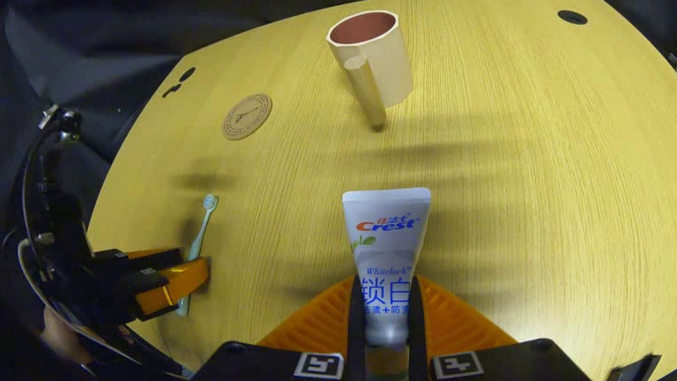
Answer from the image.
pixel 187,59 z-depth (m) ... 0.66
the toothpaste at 386,244 depth value (m) ... 0.13
the cup at 376,58 observed depth (m) ... 0.25
nearest pick (pixel 292,111, pixel 323,249) ... pixel 323,249
depth to pixel 344,160 (m) ... 0.30
